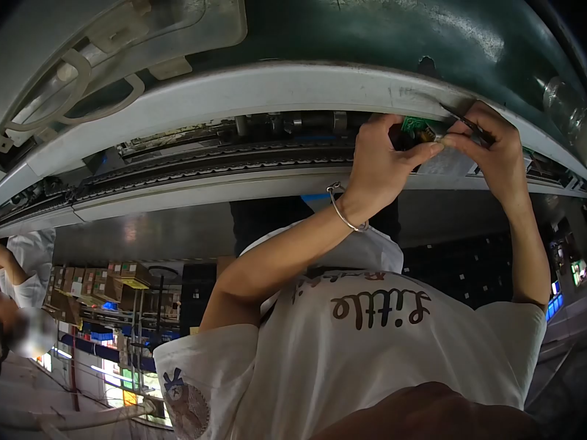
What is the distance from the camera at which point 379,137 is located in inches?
7.35

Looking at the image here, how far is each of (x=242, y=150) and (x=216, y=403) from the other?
0.266 m

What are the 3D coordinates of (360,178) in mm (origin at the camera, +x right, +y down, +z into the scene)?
(60, -37, 194)

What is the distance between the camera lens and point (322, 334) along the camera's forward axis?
18.1cm

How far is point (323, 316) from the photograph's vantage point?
0.643 feet

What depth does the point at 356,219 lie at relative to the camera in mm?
200

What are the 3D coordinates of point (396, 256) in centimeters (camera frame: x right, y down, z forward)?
(20.7, 7.0, 41.6)

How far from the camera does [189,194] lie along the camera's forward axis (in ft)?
0.892

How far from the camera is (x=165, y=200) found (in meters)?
0.265

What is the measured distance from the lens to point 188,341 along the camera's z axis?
0.585 feet

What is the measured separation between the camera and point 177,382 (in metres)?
0.151

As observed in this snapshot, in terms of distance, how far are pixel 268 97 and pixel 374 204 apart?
0.418ft

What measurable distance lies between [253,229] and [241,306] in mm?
232

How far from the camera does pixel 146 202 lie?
26.3 cm

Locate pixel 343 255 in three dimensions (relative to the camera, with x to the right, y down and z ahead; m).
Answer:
(0.087, 0.061, 0.380)
